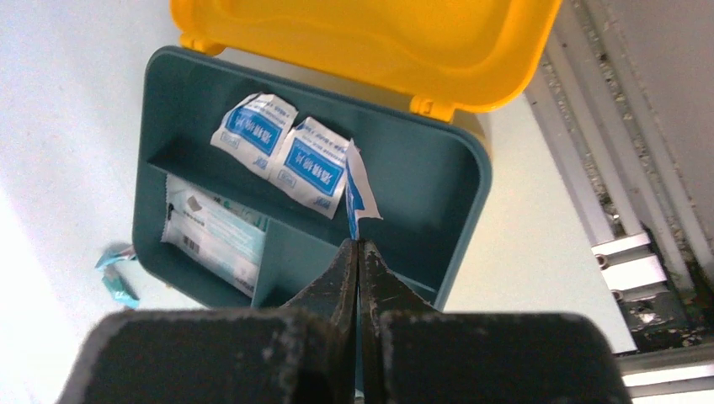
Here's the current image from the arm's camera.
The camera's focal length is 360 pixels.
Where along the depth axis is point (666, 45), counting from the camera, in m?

0.242

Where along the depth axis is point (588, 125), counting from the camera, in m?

0.265

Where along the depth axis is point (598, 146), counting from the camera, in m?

0.265

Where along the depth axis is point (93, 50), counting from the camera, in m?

0.420

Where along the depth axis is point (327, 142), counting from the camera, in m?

0.207

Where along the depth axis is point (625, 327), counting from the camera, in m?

0.261

